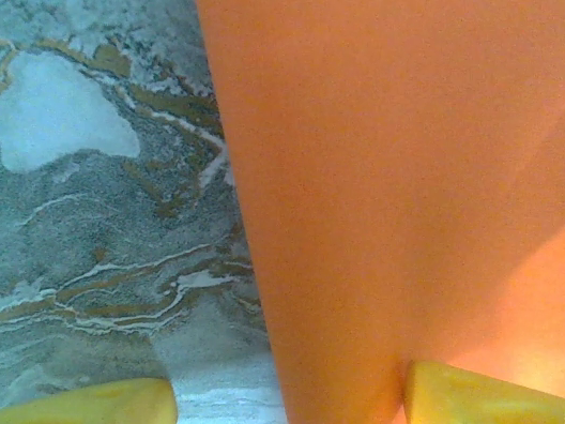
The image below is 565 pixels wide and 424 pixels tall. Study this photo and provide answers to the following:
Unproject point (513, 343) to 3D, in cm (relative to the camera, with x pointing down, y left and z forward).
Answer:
(3.2, -5.6, 10.1)

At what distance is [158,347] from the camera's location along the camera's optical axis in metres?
0.083

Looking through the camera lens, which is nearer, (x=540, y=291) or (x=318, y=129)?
(x=318, y=129)

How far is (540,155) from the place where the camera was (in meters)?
0.085

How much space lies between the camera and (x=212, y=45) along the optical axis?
0.215ft

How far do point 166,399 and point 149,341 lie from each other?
1.6 centimetres

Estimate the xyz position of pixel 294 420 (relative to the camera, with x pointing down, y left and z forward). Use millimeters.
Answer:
(49, -3, 97)

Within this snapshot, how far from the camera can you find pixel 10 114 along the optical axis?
6.4 cm

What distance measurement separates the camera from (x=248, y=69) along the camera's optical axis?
0.067 m

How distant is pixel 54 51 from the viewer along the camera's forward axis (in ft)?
0.205

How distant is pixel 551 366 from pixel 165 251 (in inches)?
3.98

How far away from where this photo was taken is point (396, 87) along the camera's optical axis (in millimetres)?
73

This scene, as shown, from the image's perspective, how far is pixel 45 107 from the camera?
0.065 m

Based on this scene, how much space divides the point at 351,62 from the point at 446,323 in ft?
0.201

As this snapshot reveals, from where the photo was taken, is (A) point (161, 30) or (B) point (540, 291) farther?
(B) point (540, 291)

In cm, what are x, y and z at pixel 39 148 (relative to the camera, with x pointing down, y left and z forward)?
(-1.0, 3.9, 6.6)

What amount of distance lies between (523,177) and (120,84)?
78 mm

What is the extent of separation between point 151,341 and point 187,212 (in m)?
0.028

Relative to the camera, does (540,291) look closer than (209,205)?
No

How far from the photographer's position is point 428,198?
8.2 centimetres

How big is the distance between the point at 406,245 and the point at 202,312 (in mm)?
43
